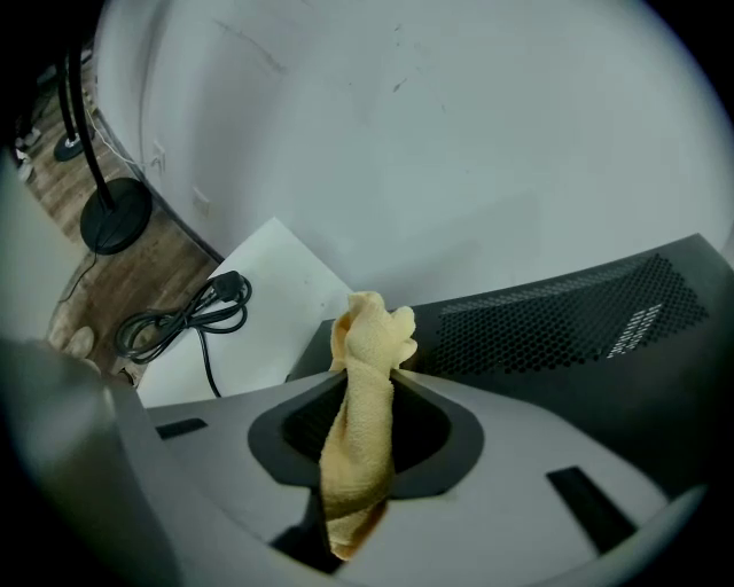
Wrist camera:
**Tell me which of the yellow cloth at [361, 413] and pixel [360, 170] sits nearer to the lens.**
The yellow cloth at [361, 413]

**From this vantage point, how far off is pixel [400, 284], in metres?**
0.436 m

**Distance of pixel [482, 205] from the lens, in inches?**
9.9 in

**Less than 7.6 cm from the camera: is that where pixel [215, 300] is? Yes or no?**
No

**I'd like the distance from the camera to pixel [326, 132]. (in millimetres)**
233 mm

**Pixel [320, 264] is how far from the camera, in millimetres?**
339 mm

